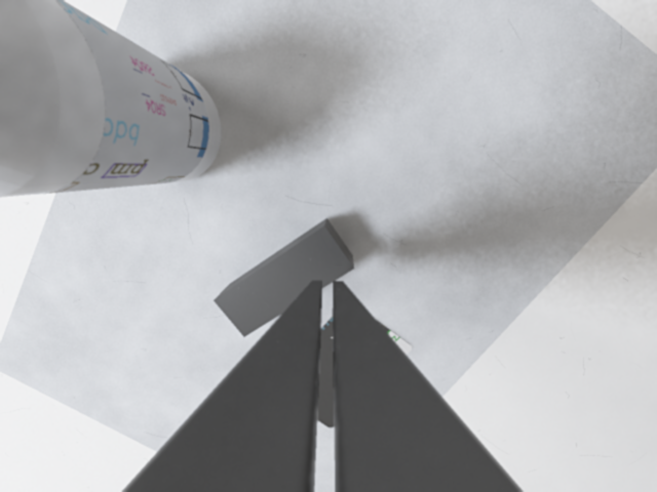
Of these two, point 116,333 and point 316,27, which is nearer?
point 316,27

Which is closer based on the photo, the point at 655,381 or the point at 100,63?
the point at 100,63

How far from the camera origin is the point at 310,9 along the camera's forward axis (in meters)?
0.142

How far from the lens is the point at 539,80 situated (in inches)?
5.72

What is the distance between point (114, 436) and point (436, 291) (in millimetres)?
257

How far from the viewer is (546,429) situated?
19.9 centimetres

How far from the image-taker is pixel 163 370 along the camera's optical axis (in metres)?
0.201

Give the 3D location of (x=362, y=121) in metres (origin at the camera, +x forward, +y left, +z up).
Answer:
(0.154, -0.018, 0.066)

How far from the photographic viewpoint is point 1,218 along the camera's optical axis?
0.586ft

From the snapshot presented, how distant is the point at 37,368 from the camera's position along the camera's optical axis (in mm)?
206

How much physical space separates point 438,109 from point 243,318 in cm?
15.2

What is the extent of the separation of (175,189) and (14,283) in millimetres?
130

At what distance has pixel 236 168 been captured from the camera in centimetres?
16.3

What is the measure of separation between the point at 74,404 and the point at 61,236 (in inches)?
5.03

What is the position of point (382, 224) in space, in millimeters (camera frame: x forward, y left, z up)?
(168, -31, 12)

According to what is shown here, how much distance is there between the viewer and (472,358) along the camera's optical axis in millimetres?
187

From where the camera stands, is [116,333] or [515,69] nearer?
[515,69]
